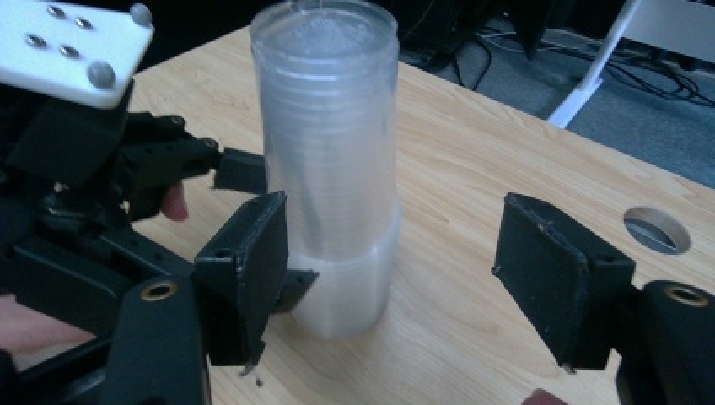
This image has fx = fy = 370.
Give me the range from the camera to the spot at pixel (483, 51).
172.9cm

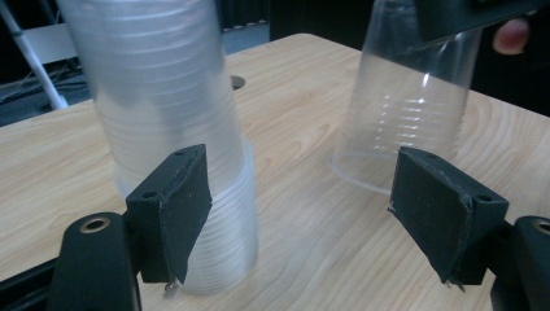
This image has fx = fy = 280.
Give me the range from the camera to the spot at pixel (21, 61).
159.7cm

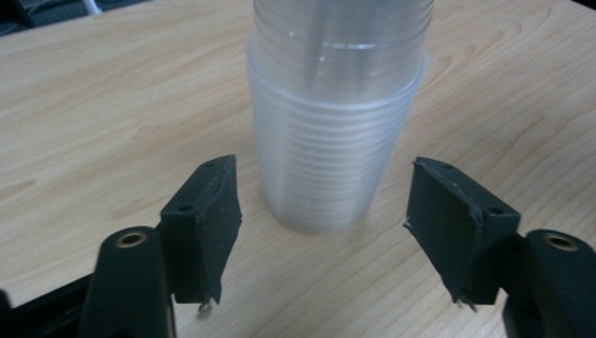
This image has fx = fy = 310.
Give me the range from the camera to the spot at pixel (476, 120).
24.4cm

